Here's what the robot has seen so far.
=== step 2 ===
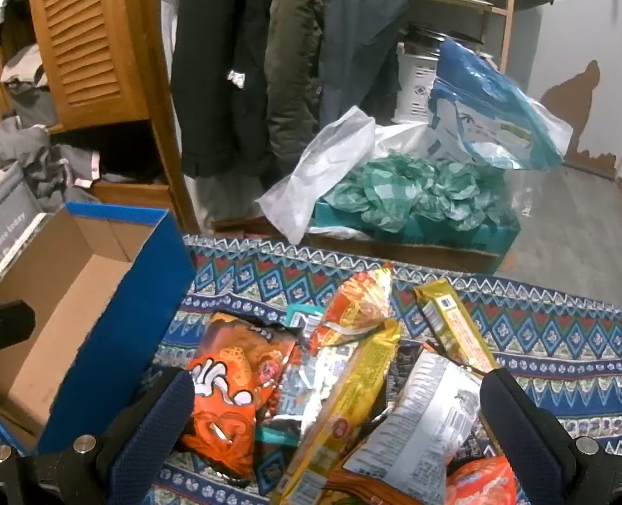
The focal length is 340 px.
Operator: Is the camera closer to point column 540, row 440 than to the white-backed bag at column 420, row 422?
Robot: Yes
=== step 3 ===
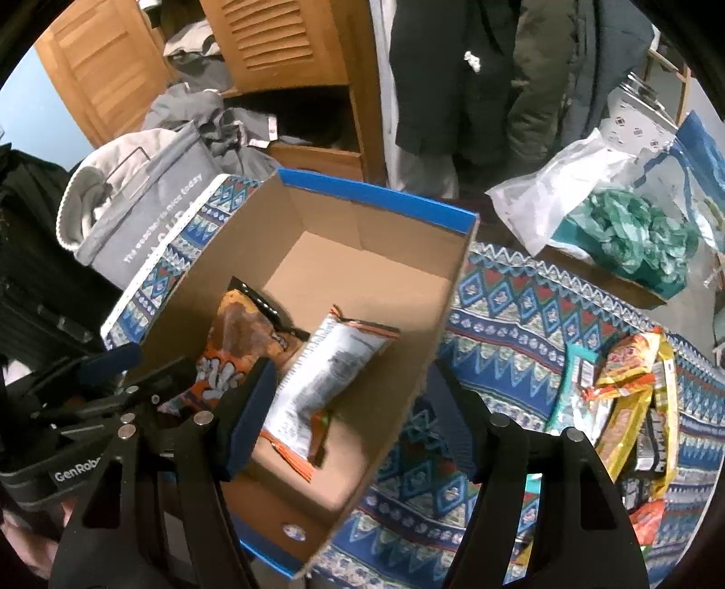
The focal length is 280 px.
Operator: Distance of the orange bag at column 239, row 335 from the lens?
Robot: ~245 mm
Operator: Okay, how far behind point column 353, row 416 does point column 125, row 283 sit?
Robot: ~163 mm
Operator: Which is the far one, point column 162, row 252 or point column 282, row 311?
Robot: Point column 162, row 252
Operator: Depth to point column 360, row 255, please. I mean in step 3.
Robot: ~346 mm
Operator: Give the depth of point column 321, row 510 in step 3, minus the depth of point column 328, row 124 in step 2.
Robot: -322 mm
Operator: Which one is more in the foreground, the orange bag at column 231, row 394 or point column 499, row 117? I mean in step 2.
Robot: The orange bag at column 231, row 394
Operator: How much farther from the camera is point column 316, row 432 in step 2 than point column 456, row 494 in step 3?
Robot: 71 mm
